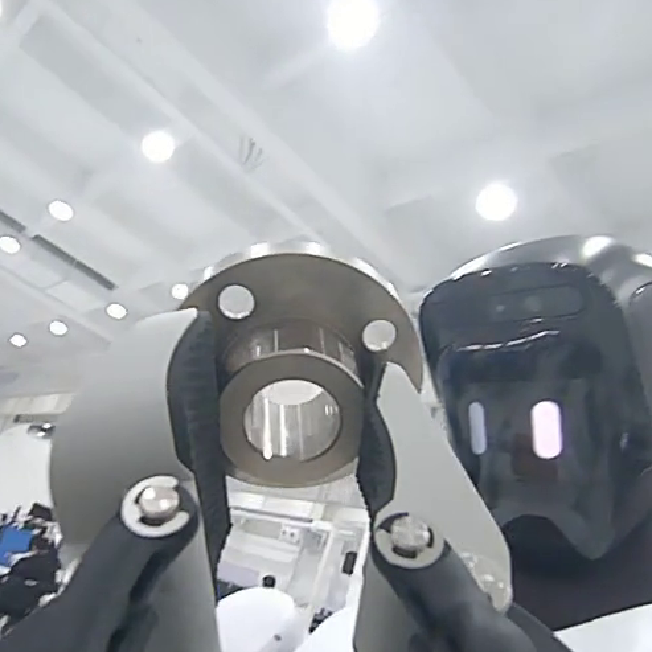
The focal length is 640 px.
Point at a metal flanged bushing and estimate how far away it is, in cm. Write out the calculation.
Location: (307, 322)
Edge pixels: (282, 246), (341, 473)
Size in the image = √((341 − 282)² + (473 − 246)²) = 235 px
Actual size ≈ 4.9 cm
Distance from the camera = focal length × actual size / size in the image = 640 × 4.9 / 235 = 13.3 cm
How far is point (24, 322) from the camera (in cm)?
824.8
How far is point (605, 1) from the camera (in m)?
3.987
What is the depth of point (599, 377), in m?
0.399
